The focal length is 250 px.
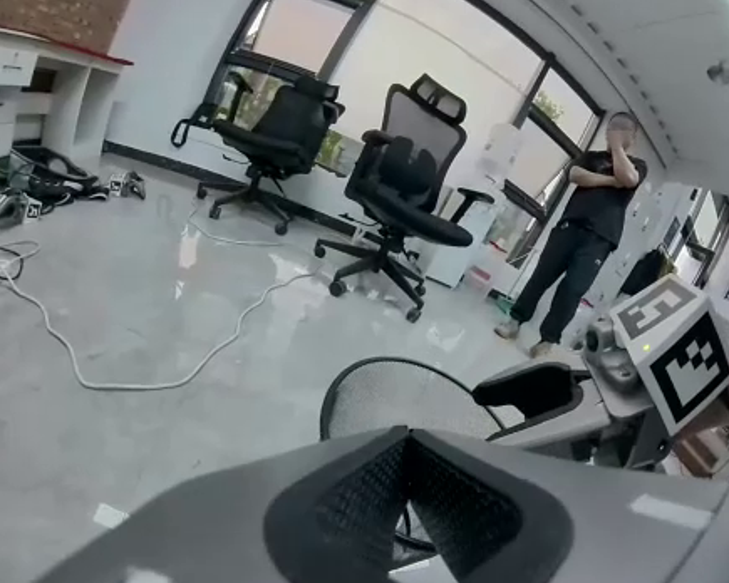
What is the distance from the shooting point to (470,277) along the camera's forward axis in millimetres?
2116

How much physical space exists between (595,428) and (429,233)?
0.922m

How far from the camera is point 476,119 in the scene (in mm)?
2015

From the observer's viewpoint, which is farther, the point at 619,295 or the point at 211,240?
the point at 619,295

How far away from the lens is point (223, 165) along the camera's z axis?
1.855 m

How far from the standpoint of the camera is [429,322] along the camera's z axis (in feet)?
3.964

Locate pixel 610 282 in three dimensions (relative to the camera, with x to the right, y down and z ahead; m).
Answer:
(2.581, -0.135, 1.912)

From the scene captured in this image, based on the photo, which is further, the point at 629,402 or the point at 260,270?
the point at 260,270

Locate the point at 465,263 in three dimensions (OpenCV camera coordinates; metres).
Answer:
(0.836, -0.241, 1.992)

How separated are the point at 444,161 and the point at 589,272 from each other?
3.699 feet

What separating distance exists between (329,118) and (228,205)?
2.764ft

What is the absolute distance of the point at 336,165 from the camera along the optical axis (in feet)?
7.244

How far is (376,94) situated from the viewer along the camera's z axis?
6.361 feet

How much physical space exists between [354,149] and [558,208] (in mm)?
2301

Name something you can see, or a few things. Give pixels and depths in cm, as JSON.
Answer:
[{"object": "person", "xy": [585, 243], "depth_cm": 120.2}]

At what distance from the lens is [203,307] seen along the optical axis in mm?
669

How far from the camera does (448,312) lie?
4.762ft

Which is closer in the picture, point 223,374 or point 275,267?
point 223,374
